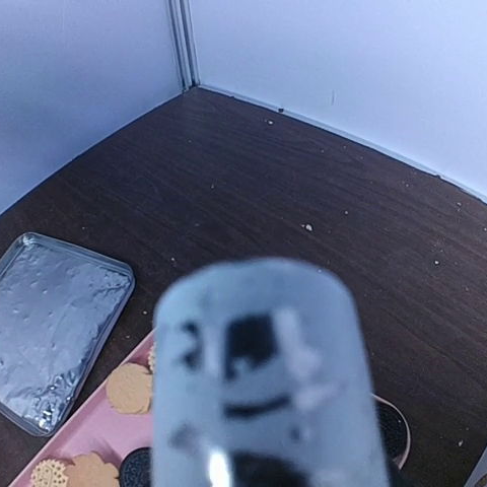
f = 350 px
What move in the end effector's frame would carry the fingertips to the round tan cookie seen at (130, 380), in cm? left 11.1; down 10.6; forward 10.9
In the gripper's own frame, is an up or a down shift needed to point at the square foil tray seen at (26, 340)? down
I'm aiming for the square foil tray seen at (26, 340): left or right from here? left
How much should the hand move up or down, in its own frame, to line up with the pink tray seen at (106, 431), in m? down 0.137
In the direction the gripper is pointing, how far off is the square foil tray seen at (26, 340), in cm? 14.2
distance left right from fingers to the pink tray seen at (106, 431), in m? left 0.131
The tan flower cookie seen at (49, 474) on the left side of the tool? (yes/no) Yes.
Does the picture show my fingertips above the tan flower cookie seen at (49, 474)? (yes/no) Yes.
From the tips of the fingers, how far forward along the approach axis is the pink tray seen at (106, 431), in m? 0.078
